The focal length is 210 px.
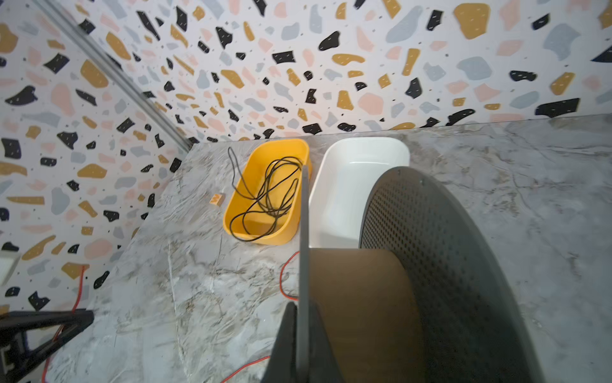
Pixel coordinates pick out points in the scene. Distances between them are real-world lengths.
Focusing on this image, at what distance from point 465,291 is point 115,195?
2.816 feet

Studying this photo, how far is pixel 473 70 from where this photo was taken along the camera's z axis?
0.397 meters

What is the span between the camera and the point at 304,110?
577 millimetres

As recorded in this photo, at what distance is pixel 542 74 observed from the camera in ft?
1.220

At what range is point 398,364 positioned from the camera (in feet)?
0.335

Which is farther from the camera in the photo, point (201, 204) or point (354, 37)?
point (201, 204)

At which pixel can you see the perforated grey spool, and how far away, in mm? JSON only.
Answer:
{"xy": [447, 265], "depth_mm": 90}

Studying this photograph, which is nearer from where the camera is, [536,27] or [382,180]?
[382,180]

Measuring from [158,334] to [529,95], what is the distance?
2.774 feet

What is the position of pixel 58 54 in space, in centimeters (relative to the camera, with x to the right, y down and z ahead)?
(-61.1, -31.8, 54.4)

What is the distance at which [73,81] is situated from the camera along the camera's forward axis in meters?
0.571

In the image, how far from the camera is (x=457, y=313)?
3.29 inches

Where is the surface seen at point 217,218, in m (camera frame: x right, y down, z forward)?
(-0.217, 0.071, 0.562)

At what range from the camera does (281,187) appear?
534mm

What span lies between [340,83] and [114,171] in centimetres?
70.2

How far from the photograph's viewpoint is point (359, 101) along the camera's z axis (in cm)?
51.2

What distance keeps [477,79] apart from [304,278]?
52.2 centimetres
